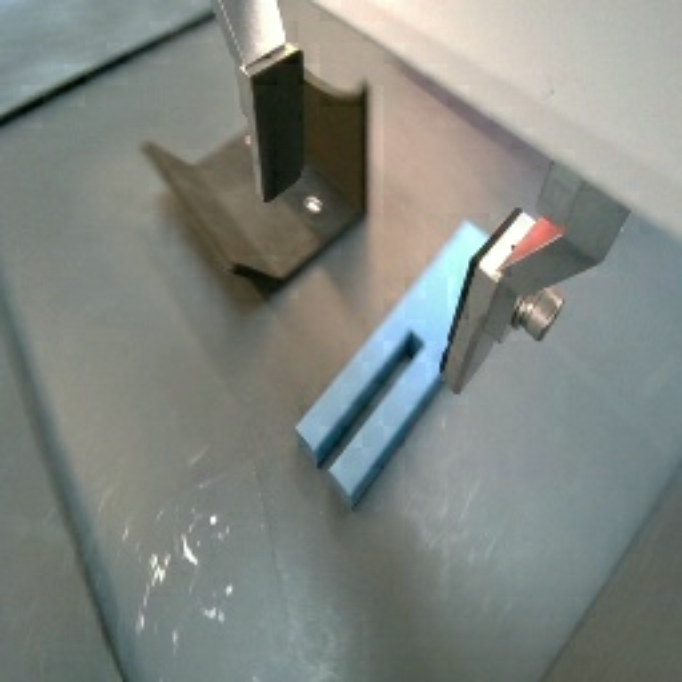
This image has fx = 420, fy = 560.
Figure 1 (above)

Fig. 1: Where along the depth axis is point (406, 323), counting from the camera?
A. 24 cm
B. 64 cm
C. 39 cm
A
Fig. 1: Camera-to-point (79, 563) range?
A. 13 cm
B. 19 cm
B
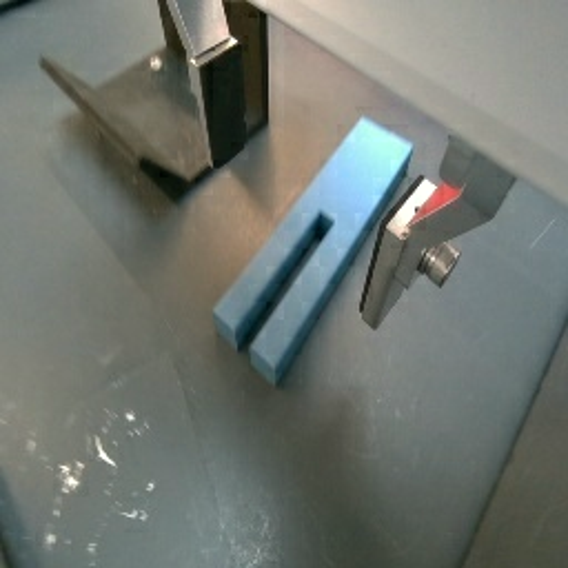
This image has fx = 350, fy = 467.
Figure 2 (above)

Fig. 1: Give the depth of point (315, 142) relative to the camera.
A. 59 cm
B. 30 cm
B
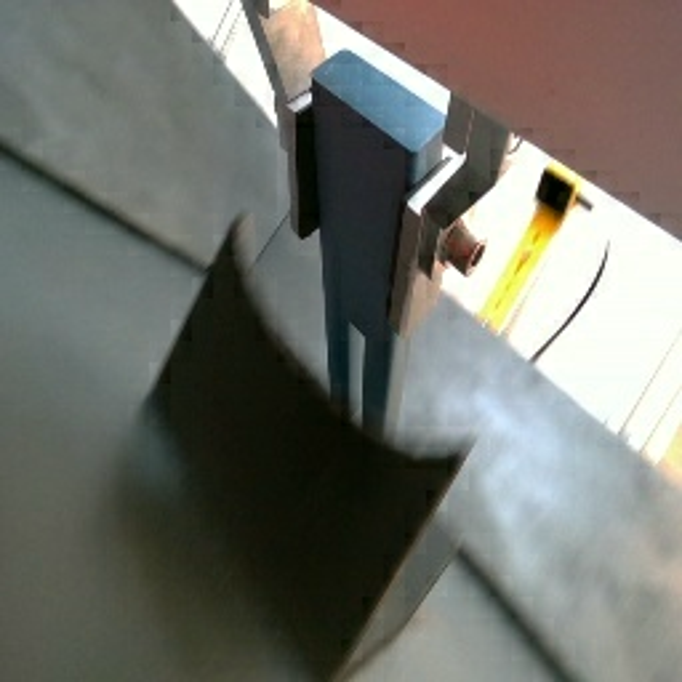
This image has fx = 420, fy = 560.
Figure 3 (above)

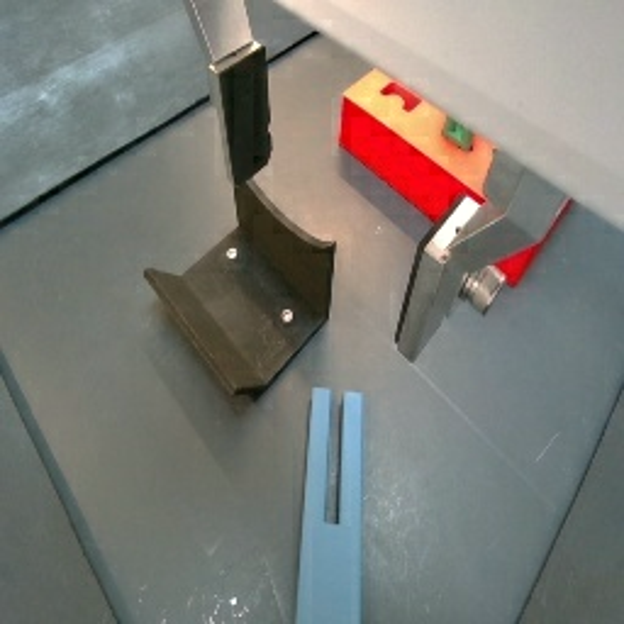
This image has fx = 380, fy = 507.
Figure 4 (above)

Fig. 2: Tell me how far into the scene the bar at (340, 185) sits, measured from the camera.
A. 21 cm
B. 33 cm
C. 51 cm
A
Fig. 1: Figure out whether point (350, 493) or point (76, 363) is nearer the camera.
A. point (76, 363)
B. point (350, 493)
B
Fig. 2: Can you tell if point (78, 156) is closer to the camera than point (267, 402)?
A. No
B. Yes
A
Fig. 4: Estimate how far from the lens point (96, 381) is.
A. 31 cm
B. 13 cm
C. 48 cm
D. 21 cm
A
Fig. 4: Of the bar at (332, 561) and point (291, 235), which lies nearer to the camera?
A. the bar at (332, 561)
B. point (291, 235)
A
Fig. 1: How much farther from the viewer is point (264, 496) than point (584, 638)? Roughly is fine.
4 cm
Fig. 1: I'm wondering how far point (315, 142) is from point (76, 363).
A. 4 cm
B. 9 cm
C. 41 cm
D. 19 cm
D
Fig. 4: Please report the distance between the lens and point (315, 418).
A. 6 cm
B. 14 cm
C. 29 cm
C
